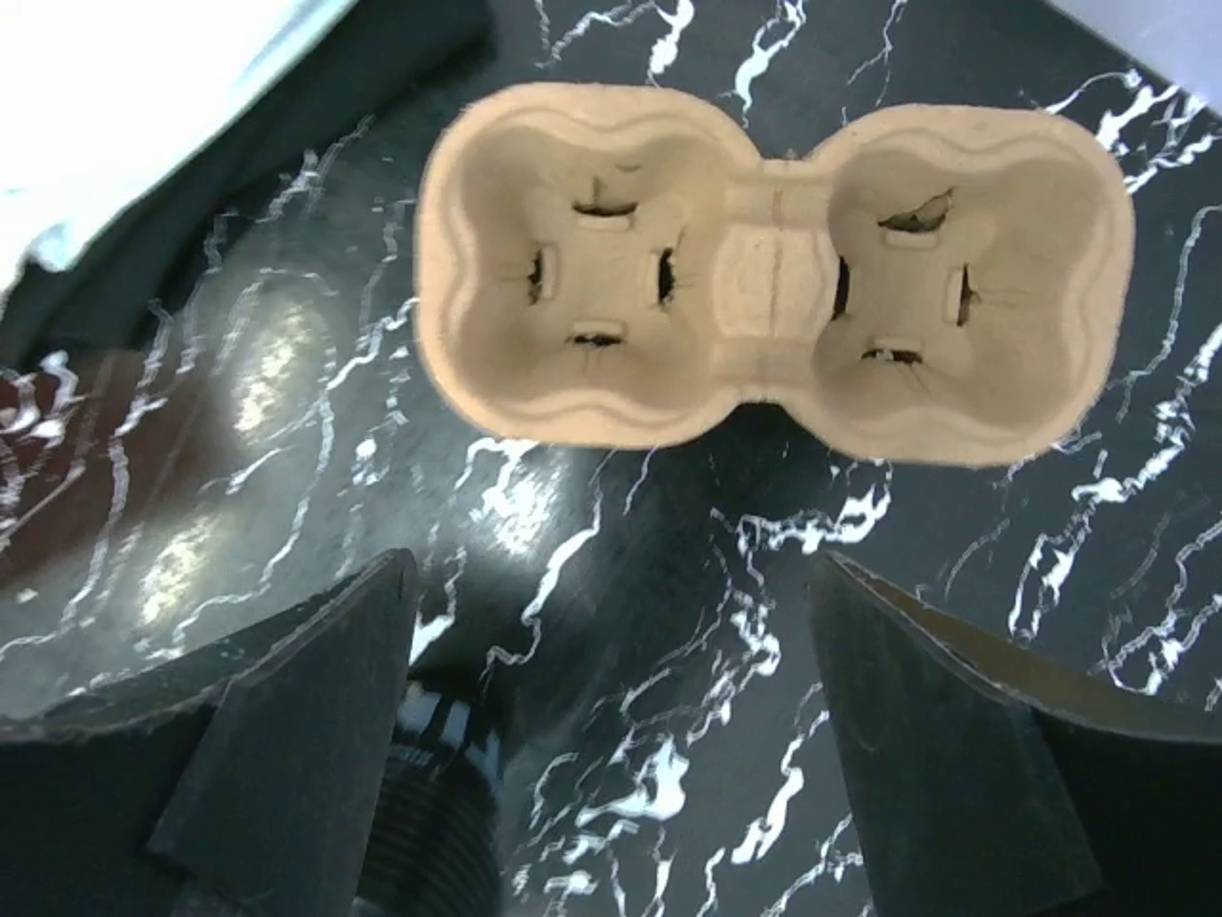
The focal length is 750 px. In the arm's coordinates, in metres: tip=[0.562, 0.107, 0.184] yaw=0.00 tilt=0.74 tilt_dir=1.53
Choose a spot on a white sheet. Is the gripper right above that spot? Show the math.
White sheet: pixel (117, 86)
Spot straight below the gripper: (600, 464)
Gap right in the image ≈ -0.153 m
Gap up in the image ≈ 0.130 m
Image right, in the arm's axes = (cos(yaw), sin(yaw)) = (cos(0.00), sin(0.00)) = (1.000, 0.000)
Image up, in the arm's axes = (-sin(yaw), cos(yaw)) = (0.000, 1.000)
Move = gap right * image right + gap up * image up = -0.153 * (1.000, 0.000) + 0.130 * (0.000, 1.000) = (-0.153, 0.130) m
Target = tip + move = (0.562, 0.107) + (-0.153, 0.130) = (0.409, 0.237) m
Distance to move = sqrt((-0.153)^2 + 0.130^2) = 0.201 m
Lined up (within 0.02 m)? 0.201 >= 0.02, so no
